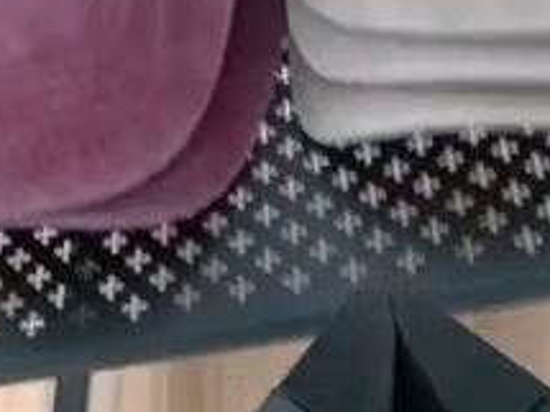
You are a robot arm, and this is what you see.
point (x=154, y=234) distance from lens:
25.5 centimetres
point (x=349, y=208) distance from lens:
24.1 centimetres
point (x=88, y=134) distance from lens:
22.0 centimetres
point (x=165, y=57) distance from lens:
23.1 centimetres
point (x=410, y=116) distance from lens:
20.6 centimetres
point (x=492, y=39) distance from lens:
19.4 centimetres
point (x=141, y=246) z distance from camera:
25.3 centimetres
